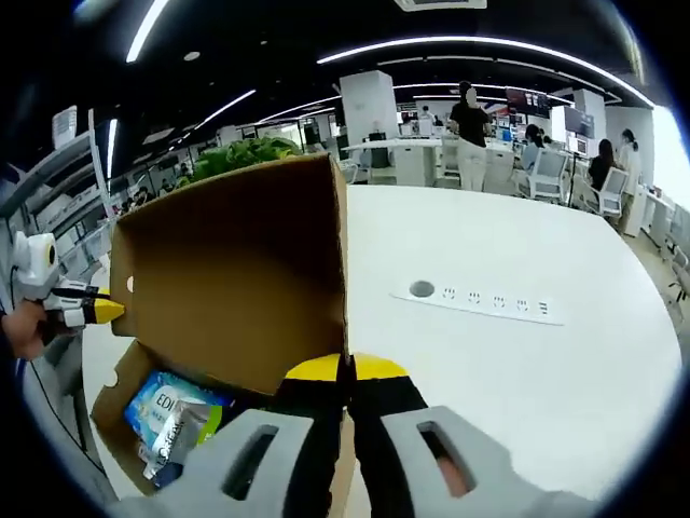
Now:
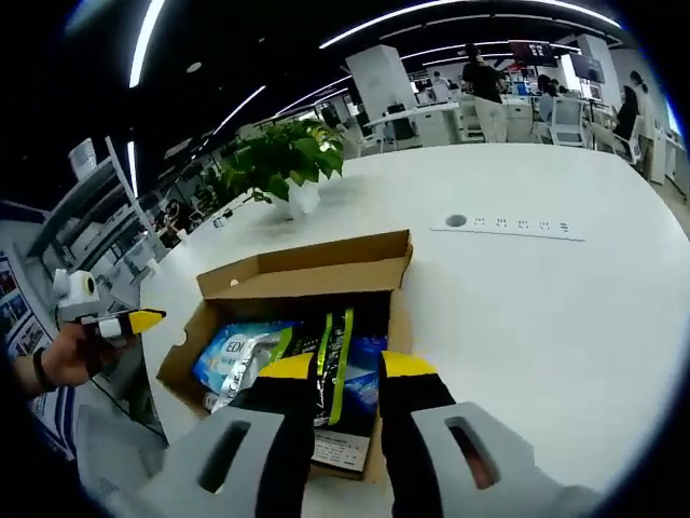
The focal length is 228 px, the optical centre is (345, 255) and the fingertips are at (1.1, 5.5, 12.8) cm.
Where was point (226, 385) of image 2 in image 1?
[157, 447]
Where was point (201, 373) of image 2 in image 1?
[132, 419]
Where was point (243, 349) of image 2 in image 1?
[172, 408]
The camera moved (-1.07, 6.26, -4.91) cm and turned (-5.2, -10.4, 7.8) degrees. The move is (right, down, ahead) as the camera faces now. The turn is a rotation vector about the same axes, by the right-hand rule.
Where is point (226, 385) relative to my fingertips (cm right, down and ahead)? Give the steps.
In image 1: (157, 447)
Lens distortion: too large to triangulate
Depth by eye ≈ 19.4 cm
Right of the camera ≈ -13.0 cm
Down from the camera ≈ 14.3 cm
From the fingertips = (right, down, depth) − fingertips = (-13.0, 14.3, 19.4) − (1.1, 5.5, 12.8) = (-14.1, 8.8, 6.6) cm
If I closed now, would that point be between the fingertips? no
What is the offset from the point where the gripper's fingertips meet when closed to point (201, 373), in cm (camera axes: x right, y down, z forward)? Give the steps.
In image 1: (132, 419)
Lens distortion: too large to triangulate
Depth by eye ≈ 23.6 cm
Right of the camera ≈ -20.1 cm
Down from the camera ≈ 16.5 cm
From the fingertips = (right, down, depth) − fingertips = (-20.1, 16.5, 23.6) − (1.1, 5.5, 12.8) = (-21.2, 11.0, 10.8) cm
If I closed now, would that point be between the fingertips? no
